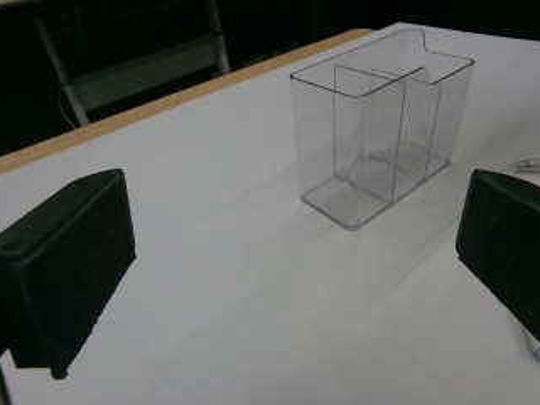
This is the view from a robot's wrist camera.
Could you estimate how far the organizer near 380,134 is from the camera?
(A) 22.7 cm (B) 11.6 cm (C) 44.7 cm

(A)

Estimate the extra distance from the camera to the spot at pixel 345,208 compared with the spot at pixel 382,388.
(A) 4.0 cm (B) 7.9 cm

(B)

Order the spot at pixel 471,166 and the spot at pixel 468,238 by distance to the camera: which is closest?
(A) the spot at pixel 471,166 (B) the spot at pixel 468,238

(B)

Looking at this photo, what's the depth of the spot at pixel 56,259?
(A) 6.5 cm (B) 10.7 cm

(A)

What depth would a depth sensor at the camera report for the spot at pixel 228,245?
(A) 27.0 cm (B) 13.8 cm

(A)

